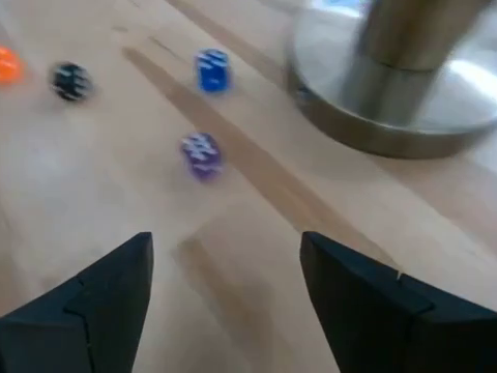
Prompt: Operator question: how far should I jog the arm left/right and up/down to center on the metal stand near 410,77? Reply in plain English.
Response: Needs 7.3 cm to the right and 5.0 cm up to point at the metal stand near 410,77.

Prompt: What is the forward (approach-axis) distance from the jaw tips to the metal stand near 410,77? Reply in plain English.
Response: Something like 4.5 cm.

